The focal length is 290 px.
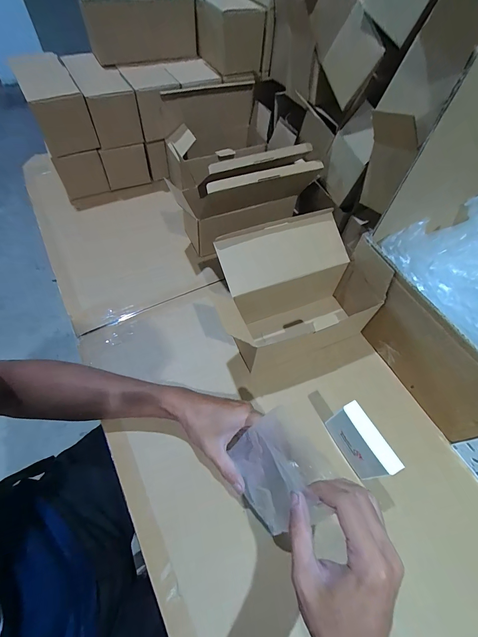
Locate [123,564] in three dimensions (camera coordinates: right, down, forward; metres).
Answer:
(-0.165, 0.351, 0.408)

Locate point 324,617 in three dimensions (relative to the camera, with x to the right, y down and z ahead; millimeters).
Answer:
(63, 221, 212)

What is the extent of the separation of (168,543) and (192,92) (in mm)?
777

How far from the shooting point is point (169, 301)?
528 mm

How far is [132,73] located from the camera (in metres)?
0.603

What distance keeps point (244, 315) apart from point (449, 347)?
28.6 cm

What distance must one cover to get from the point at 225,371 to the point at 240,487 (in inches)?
6.72

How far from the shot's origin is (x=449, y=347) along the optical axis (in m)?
0.377

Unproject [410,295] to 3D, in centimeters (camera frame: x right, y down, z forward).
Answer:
(23.6, -3.1, 39.6)

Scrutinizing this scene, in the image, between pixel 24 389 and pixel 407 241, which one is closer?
pixel 24 389

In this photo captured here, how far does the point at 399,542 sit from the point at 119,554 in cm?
38.3

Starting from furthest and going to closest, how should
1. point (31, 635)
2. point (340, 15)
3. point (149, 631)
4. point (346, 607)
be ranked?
point (340, 15) → point (149, 631) → point (31, 635) → point (346, 607)

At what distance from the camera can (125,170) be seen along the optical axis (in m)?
0.651

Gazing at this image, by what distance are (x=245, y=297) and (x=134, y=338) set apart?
205mm

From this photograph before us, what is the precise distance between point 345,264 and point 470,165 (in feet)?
0.705

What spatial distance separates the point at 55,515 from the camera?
0.387 meters

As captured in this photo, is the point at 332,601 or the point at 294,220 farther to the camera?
the point at 294,220

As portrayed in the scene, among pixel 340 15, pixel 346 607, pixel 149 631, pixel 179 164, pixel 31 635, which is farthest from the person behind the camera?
pixel 179 164

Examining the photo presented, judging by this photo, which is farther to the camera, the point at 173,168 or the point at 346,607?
the point at 173,168

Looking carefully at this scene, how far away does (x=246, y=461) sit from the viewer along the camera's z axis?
1.083 ft

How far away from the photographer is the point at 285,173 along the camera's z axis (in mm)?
469

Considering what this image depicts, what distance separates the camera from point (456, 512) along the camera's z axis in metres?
0.380

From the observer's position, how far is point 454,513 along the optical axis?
1.245 ft
